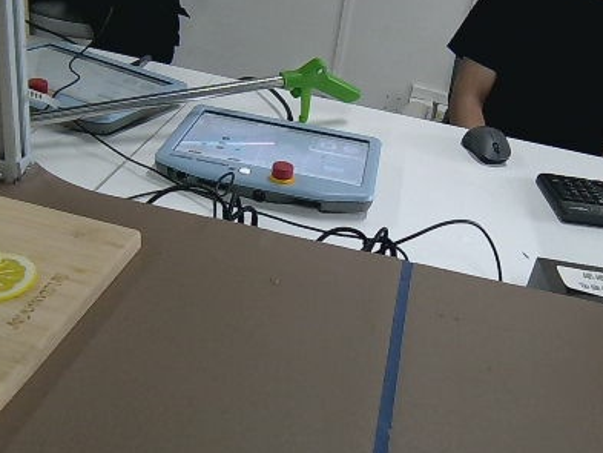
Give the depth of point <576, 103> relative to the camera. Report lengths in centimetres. 154.3 cm
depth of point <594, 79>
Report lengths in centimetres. 151.4 cm
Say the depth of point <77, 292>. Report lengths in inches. 21.0 in
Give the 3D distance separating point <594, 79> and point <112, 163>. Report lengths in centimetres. 106.3 cm
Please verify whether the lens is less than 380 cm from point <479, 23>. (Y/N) Y
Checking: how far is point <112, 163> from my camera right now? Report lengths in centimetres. 98.3 cm
